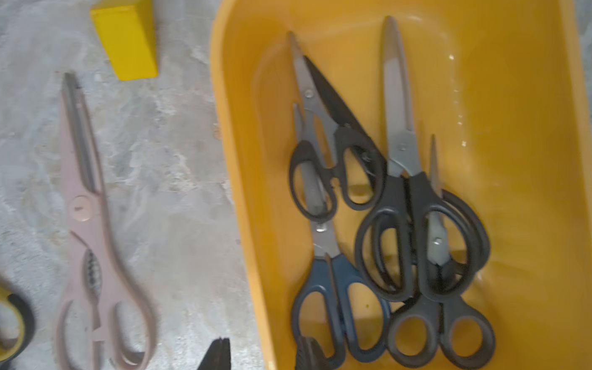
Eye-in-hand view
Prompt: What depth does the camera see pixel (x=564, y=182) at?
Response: 15.7 centimetres.

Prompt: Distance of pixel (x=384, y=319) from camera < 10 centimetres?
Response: No.

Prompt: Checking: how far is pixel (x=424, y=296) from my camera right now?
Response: 19.2 centimetres.

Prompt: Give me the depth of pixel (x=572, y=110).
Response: 14.7 centimetres.

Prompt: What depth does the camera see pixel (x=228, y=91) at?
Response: 14.0 centimetres.

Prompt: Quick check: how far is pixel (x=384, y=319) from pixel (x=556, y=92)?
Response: 15.4 centimetres.

